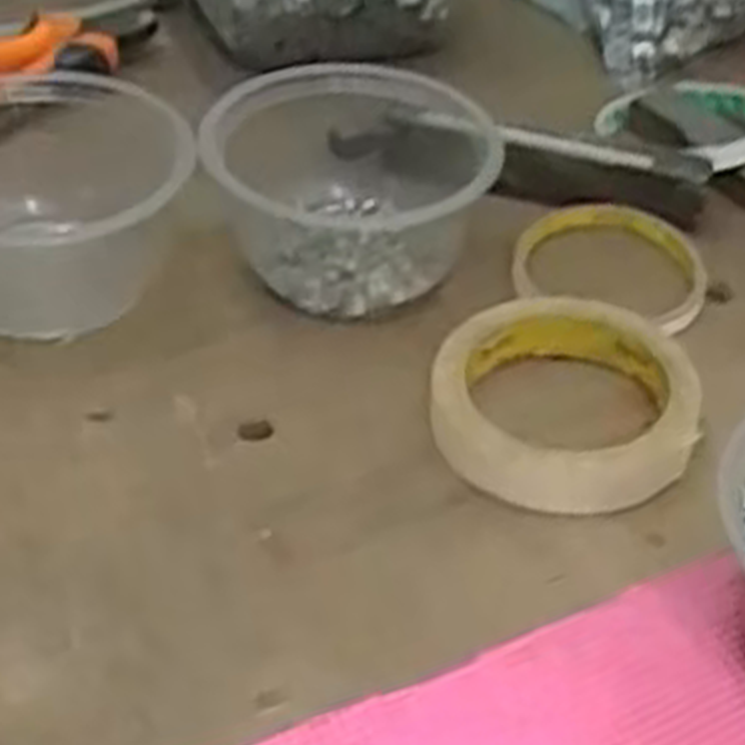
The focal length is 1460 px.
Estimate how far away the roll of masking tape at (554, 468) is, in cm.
54.6
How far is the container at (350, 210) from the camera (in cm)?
60.7
